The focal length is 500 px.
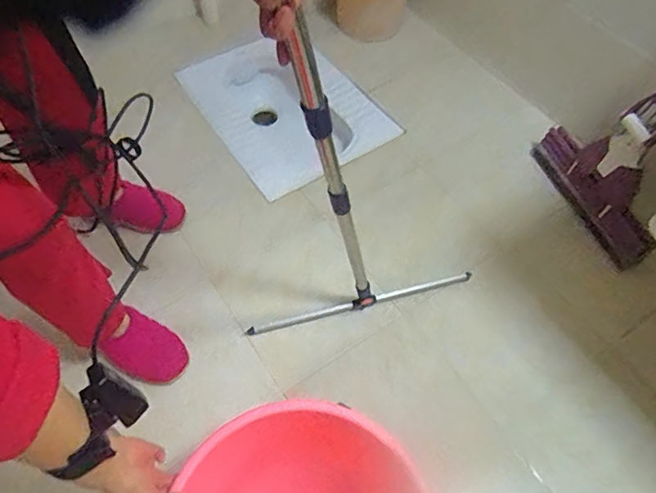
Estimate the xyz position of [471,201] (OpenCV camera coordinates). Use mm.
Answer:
(355, -110, 1228)

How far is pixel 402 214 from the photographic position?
3.931 feet

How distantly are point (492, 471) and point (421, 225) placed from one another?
54.6 cm

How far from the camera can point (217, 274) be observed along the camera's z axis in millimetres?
1084

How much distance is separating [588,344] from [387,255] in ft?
1.441

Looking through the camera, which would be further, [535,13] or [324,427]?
[535,13]

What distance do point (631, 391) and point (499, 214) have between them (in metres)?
0.460

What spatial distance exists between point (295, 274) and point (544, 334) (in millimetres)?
529

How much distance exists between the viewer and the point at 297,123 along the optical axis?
1.530 metres

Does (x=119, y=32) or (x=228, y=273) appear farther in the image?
(x=119, y=32)

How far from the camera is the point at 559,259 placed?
3.570 feet

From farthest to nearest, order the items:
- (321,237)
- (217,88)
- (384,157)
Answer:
(217,88)
(384,157)
(321,237)

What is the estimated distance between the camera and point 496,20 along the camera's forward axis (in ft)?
4.441

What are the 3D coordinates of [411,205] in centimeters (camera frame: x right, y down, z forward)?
(20.4, -10.1, 122.0)

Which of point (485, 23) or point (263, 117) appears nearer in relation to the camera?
point (485, 23)

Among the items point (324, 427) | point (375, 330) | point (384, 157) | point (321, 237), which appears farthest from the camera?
point (384, 157)

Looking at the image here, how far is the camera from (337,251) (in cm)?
112.4

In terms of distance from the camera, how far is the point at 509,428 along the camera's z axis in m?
0.906

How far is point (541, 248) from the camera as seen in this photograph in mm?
1116

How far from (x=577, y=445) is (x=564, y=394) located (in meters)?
0.092

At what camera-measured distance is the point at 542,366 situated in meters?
0.963

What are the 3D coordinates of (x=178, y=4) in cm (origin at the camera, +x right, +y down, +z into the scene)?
(-45.7, -74.1, 152.2)

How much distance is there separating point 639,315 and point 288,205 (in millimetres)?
785
